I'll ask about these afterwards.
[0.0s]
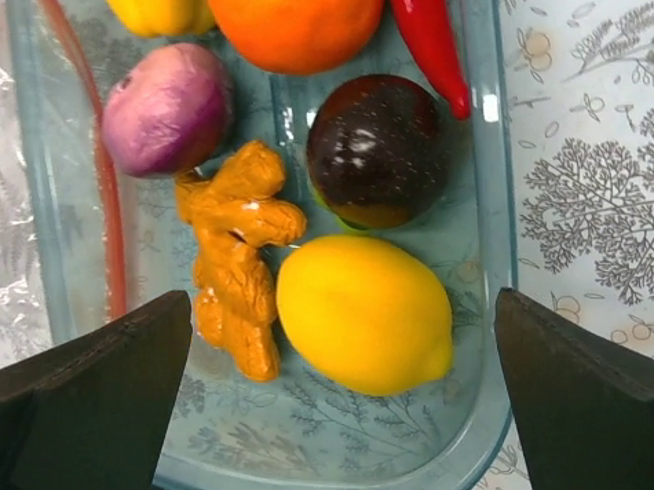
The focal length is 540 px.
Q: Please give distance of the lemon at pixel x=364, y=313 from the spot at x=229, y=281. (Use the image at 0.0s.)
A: 4.0 inches
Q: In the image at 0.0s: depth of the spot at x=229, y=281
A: 11.6 inches
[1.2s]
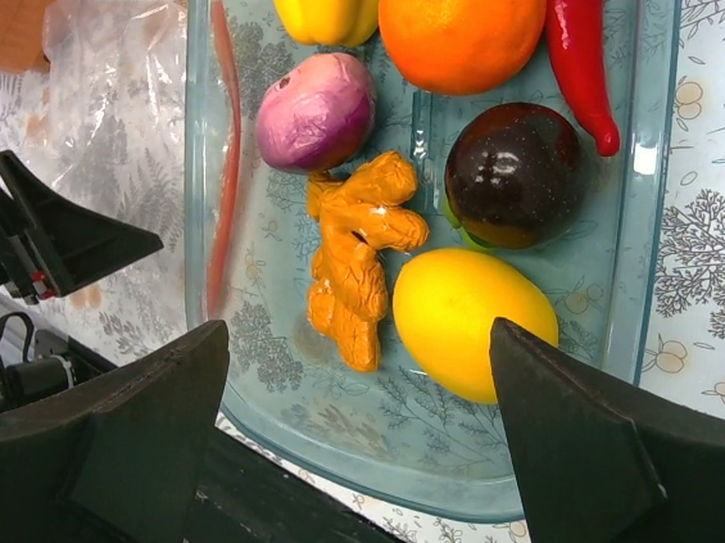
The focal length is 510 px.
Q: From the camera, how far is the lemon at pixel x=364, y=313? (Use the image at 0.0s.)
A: 8.5 inches
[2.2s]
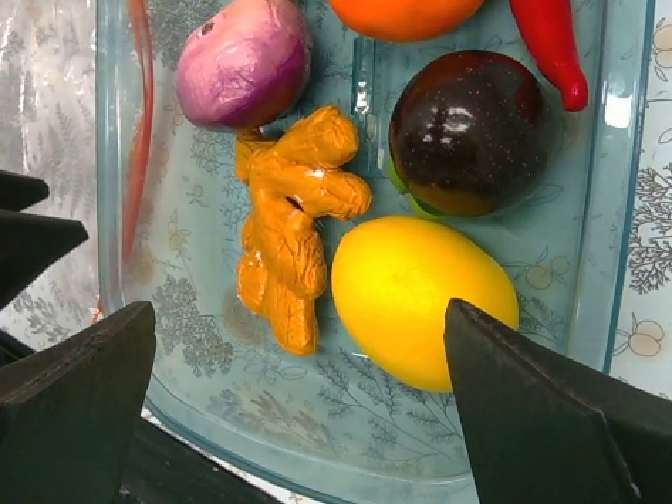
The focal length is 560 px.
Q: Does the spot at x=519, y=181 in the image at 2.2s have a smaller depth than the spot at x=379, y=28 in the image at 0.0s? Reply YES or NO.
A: YES
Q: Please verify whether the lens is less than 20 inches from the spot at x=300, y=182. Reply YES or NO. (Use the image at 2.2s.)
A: YES
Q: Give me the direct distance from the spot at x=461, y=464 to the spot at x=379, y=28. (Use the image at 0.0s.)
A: 7.9 inches
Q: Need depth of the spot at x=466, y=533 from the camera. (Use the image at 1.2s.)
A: 11.6 inches
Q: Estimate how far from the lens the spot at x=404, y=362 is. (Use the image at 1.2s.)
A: 12.3 inches
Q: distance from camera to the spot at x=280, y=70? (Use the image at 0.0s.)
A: 9.3 inches
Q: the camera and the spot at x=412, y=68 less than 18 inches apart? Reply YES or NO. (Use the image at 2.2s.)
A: YES
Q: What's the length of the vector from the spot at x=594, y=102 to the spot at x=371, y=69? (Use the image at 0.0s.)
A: 4.2 inches
